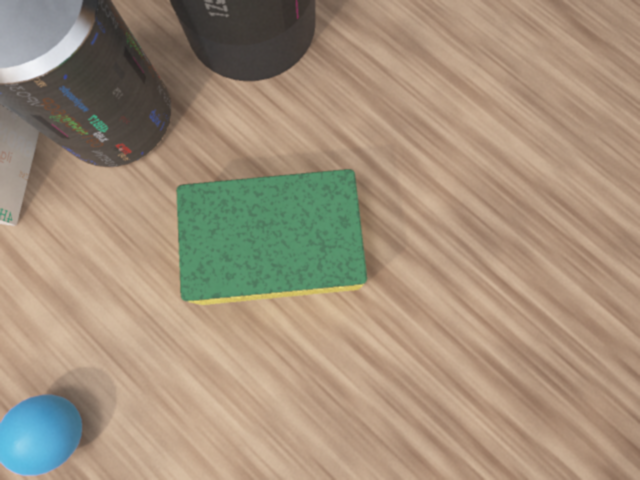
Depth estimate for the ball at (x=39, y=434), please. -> approximately 233 mm
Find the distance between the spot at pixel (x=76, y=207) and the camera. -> approximately 294 mm
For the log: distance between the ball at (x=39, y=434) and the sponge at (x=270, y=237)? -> approximately 150 mm
